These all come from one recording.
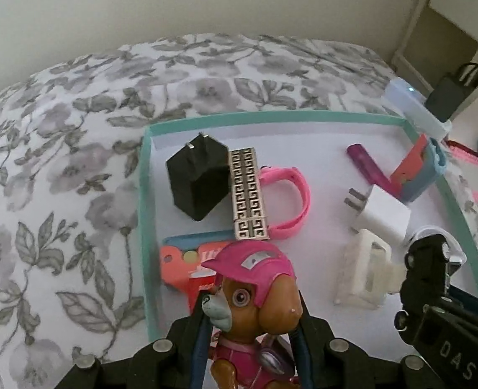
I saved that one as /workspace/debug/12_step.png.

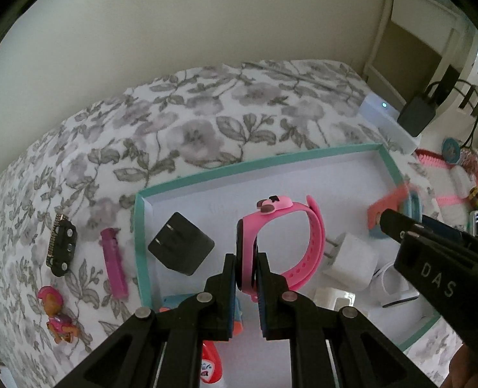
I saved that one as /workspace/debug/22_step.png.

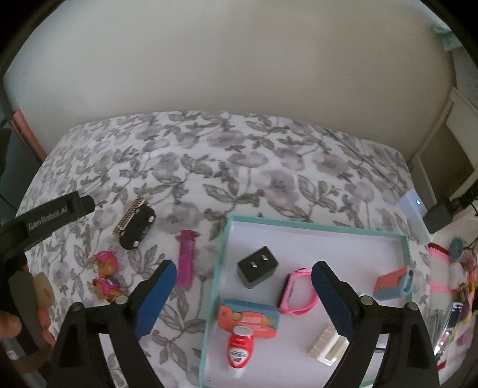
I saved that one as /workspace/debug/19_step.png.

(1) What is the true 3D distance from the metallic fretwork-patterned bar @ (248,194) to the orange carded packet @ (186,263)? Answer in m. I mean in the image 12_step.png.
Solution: Somewhere around 0.061 m.
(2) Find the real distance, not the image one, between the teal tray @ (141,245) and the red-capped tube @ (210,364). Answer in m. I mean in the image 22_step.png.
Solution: Roughly 0.122 m.
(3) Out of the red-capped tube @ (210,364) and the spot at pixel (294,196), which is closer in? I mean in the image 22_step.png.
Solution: That's the red-capped tube @ (210,364).
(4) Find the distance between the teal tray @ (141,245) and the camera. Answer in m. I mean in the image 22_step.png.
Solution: Around 0.166 m.
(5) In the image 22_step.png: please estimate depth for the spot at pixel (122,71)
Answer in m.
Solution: I'd say 0.317 m.
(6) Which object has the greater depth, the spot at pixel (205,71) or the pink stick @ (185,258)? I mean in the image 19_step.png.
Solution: The spot at pixel (205,71) is the more distant one.
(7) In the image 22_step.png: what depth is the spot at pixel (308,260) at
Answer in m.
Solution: 0.117 m or so.
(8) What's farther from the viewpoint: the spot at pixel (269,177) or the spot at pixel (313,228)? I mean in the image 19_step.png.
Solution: The spot at pixel (269,177) is deeper.
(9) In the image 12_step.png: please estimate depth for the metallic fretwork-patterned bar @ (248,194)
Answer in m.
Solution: It's roughly 0.172 m from the lens.
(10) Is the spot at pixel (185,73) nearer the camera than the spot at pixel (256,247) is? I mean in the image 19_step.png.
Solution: No.
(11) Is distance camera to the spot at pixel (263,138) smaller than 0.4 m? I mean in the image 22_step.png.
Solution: Yes.
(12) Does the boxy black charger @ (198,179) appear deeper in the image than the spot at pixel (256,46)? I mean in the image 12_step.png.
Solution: No.
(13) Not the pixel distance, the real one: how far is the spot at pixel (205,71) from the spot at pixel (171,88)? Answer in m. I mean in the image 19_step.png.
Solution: I get 0.113 m.
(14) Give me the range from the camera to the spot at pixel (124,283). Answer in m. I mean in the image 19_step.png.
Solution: The spot at pixel (124,283) sits about 0.221 m away.
